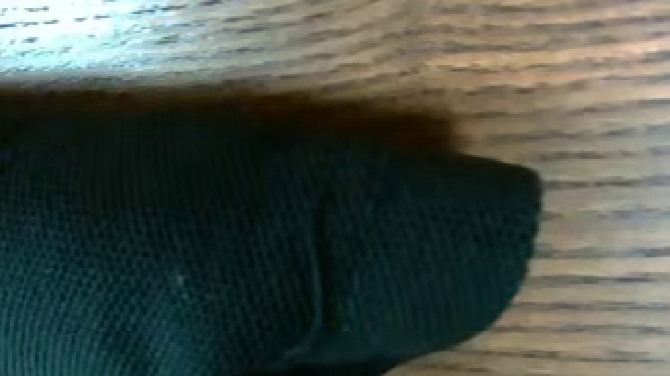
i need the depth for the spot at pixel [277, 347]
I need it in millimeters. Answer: About 78 mm
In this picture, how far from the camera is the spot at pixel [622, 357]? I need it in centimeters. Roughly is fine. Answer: About 9 cm
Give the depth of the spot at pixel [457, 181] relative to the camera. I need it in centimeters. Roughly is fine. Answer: About 7 cm
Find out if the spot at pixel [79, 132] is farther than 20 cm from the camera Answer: No
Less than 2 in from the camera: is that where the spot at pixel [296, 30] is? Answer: No
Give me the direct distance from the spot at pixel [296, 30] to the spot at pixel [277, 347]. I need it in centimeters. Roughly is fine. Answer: About 4 cm
